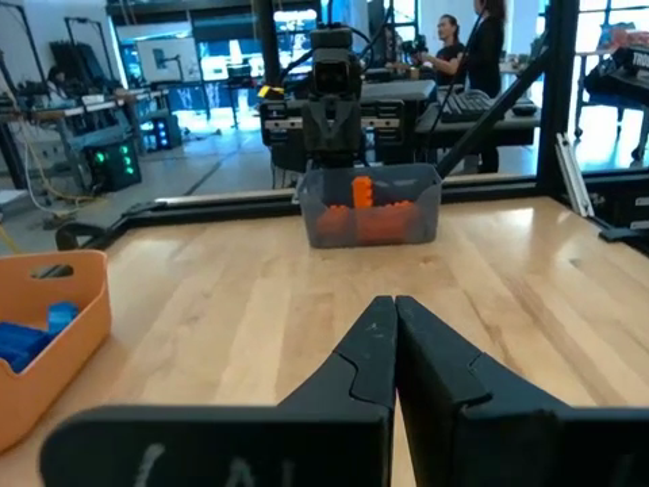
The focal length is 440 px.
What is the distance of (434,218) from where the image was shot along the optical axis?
58.5 centimetres

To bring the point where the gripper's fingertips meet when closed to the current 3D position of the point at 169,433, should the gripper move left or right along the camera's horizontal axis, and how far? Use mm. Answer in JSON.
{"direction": "left", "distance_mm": 30}

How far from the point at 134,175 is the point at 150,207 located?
3692mm

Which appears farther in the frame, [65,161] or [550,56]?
[65,161]

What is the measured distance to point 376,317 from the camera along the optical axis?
0.093 m

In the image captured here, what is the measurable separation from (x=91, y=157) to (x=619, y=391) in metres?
4.376

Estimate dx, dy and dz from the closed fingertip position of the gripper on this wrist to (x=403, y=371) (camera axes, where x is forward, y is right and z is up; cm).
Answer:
(-2.2, -0.1, -0.5)

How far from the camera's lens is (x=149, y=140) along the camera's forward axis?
183.89 inches

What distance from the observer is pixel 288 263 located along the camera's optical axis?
573 mm

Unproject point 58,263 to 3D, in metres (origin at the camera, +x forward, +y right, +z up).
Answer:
(0.457, -0.267, -0.020)

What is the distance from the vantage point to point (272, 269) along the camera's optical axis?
560 millimetres

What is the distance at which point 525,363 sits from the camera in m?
0.344

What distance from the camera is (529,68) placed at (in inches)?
26.08

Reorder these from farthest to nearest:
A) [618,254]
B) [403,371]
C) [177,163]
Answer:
[177,163], [618,254], [403,371]

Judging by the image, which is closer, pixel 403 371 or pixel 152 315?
pixel 403 371

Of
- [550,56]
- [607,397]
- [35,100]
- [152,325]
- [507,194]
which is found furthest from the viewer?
[35,100]

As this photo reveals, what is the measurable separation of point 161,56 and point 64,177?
1.493 m

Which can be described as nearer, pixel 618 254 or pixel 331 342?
pixel 331 342

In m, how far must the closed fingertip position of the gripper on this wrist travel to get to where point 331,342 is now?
0.300

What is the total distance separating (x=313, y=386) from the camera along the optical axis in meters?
0.065

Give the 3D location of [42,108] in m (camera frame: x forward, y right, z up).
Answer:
(3.627, -2.242, 1.073)

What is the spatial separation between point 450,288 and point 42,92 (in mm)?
4298

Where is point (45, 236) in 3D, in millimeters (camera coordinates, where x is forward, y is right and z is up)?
(3266, -2004, 52)

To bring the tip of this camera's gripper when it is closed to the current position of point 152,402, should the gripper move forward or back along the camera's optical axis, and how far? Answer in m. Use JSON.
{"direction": "forward", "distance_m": 0.244}

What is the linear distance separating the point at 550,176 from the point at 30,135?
4408 mm

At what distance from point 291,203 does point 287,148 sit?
18.2 centimetres

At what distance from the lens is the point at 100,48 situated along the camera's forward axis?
4200 mm
